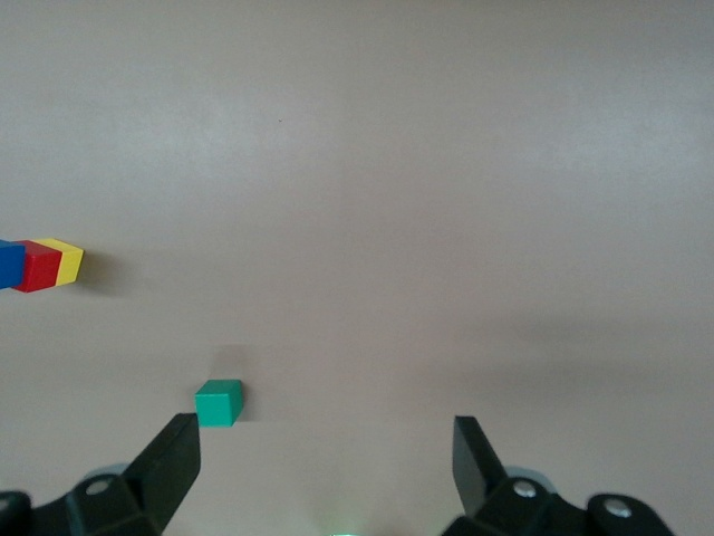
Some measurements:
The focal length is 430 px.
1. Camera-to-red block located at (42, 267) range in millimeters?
533 millimeters.
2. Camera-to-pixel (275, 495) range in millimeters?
660 millimeters.
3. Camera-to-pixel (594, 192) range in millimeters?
579 millimeters.
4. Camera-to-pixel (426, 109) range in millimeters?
569 millimeters.
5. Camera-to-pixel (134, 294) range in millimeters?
616 millimeters.
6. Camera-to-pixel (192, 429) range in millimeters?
146 millimeters.
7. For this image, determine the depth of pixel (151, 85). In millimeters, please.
573 millimeters.
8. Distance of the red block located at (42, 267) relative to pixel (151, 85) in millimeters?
273 millimeters.
